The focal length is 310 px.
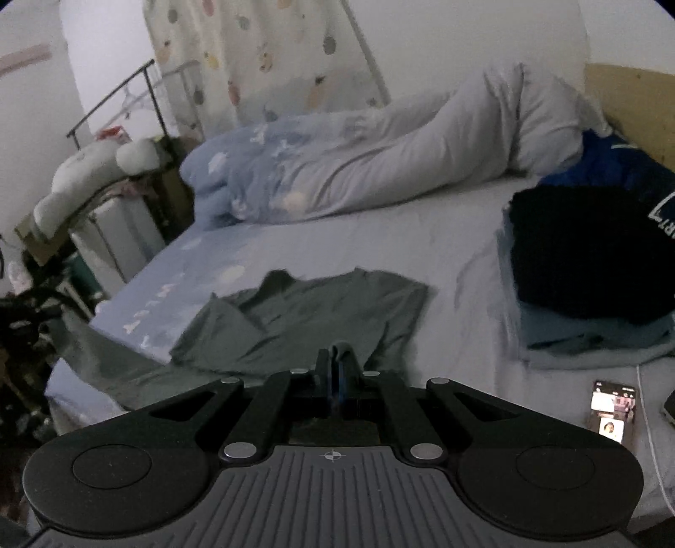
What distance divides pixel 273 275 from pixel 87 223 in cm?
109.8

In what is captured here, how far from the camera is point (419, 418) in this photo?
67mm

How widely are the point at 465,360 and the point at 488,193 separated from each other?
57.4 centimetres

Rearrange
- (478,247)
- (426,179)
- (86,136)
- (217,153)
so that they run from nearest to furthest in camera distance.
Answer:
(478,247) → (426,179) → (217,153) → (86,136)

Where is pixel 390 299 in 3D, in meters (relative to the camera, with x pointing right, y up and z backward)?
(0.098, -0.029, -0.534)

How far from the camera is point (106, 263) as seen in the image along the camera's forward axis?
3.989ft

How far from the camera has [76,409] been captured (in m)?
0.512

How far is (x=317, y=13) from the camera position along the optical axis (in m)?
1.000

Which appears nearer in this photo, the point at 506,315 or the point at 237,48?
the point at 506,315

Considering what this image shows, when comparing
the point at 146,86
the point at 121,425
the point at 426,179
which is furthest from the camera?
the point at 146,86

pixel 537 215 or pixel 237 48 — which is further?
pixel 237 48

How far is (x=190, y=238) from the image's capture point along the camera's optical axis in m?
1.154

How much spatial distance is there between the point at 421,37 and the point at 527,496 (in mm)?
1425

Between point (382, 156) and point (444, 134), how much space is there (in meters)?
0.187

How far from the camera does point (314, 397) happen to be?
8.8cm

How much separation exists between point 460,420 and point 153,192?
1.684 metres

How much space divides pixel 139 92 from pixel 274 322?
1726 mm

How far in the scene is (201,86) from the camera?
4.379 feet

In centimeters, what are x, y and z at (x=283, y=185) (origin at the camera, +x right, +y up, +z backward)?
(-15.1, 29.8, -93.3)

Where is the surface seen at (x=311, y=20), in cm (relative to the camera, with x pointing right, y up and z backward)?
(-9.6, 114.1, -102.9)

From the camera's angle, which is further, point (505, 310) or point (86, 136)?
point (86, 136)

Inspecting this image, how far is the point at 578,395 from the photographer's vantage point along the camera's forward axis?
293 millimetres

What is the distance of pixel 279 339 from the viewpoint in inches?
21.00
